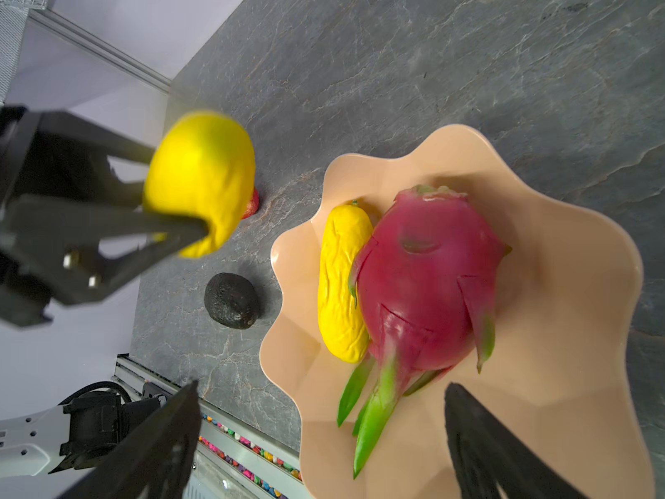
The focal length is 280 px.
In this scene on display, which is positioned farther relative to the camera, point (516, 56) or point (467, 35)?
point (467, 35)

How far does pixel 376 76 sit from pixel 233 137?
0.237 metres

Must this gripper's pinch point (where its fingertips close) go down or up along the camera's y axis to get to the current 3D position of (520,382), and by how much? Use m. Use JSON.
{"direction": "down", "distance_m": 0.029}

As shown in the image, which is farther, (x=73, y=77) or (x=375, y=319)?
(x=73, y=77)

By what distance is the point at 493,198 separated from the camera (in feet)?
0.584

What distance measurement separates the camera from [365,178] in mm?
236

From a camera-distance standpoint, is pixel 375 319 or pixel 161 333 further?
pixel 161 333

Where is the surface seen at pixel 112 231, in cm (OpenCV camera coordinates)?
(-10.8, -0.8, 13.2)

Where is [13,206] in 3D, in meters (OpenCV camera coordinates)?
(-0.140, -0.018, 0.116)

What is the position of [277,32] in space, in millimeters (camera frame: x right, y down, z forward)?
(-91, -337, 450)

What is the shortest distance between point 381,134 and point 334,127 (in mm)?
71

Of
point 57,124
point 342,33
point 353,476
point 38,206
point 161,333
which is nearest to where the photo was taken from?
point 38,206

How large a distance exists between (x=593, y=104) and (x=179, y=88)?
0.850 meters

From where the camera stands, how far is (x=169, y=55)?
28.15 inches

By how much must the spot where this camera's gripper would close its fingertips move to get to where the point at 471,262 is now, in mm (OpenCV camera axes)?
(75, -41, 49)

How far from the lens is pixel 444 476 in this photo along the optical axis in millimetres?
190

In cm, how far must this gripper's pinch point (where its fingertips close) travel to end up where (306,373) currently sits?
17.2

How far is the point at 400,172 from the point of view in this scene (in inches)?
8.72

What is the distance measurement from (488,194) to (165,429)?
193 mm

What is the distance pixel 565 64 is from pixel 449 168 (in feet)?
0.373

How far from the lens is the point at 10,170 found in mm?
125

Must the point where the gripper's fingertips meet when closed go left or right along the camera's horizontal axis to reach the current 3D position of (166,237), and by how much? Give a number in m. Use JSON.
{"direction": "left", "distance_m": 0.087}

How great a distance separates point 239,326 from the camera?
341 millimetres

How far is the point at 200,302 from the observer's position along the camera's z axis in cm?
48.2

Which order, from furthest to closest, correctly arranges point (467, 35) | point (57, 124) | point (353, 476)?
point (467, 35) → point (353, 476) → point (57, 124)

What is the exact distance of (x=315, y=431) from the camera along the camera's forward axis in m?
0.232

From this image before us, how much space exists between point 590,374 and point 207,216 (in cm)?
20.5
